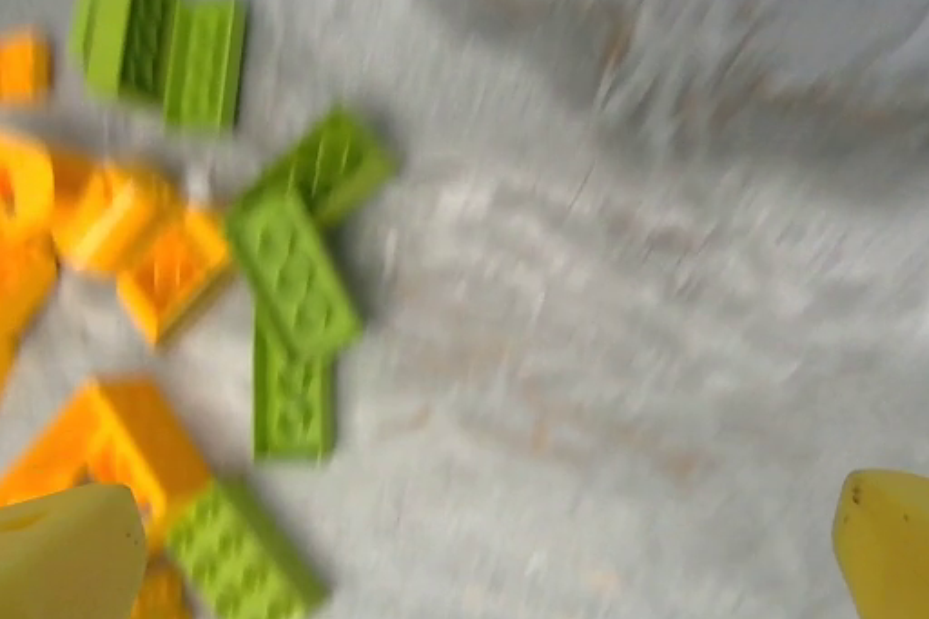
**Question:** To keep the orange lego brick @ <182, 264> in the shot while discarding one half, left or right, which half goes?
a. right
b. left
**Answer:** a. right

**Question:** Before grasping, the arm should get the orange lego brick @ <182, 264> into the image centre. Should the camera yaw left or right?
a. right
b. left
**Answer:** b. left

